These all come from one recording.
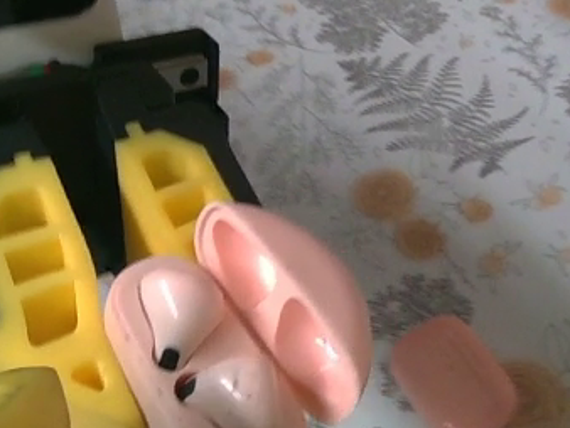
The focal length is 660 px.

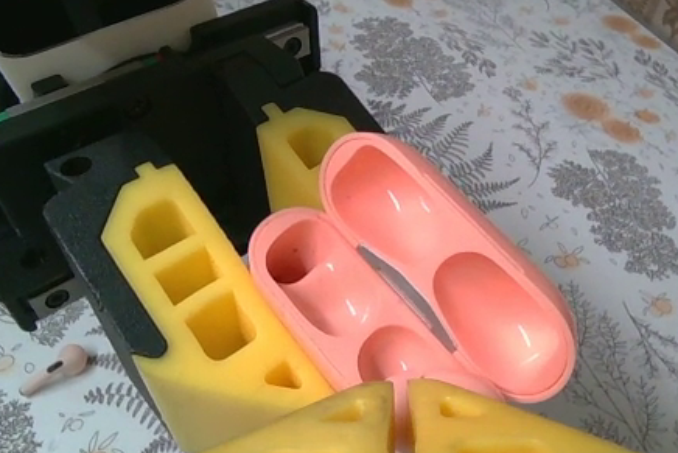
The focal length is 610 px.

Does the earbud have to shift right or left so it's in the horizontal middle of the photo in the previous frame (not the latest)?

Right.

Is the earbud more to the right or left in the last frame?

Left.

